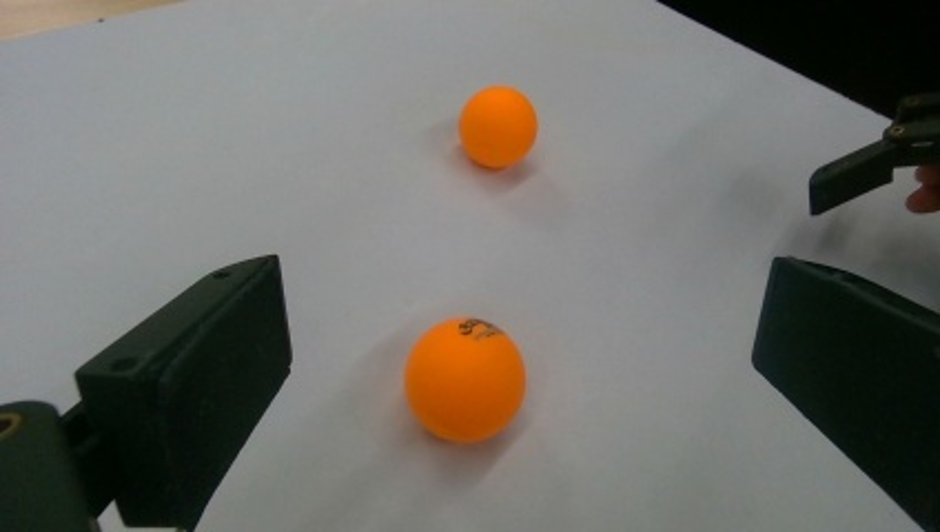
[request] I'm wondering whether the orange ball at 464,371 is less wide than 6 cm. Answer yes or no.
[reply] Yes
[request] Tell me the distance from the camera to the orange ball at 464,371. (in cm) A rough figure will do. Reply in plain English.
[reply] It's about 15 cm away.
